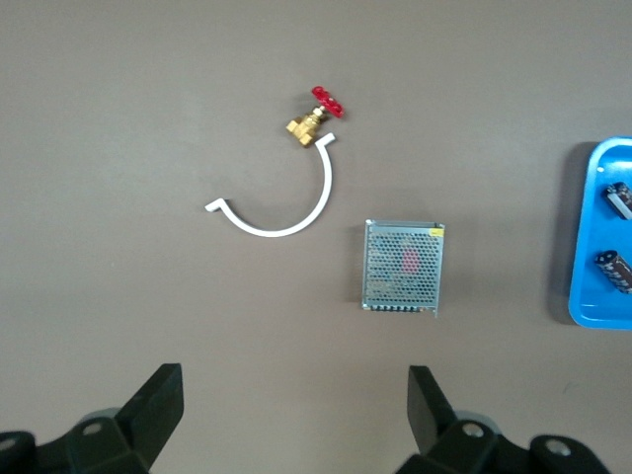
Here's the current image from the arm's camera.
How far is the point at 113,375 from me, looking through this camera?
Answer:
58 cm
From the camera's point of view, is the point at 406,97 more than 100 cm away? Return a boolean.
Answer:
false
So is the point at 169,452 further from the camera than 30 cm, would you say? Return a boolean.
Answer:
true
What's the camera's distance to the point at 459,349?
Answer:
57 cm
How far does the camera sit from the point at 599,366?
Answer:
58 cm
